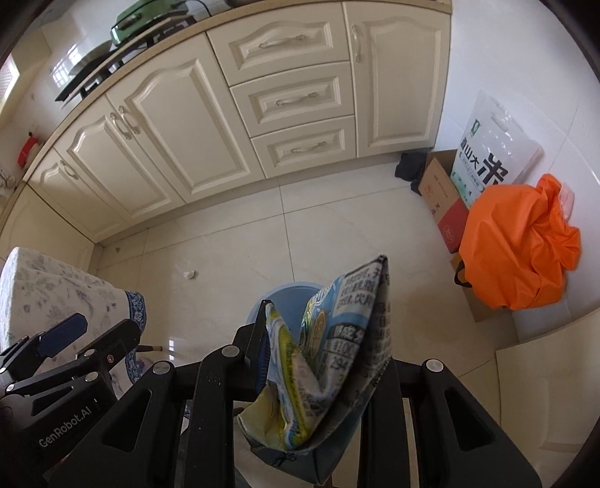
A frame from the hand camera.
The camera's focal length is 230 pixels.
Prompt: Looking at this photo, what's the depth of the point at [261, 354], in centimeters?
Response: About 7.8cm

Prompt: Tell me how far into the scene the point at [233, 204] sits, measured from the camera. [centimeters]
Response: About 104.8cm

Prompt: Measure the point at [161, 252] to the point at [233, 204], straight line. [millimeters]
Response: About 438mm

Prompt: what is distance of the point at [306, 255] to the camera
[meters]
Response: About 0.843m

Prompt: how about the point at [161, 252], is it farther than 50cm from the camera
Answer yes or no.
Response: Yes

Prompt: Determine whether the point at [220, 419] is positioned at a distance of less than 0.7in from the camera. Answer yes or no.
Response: No

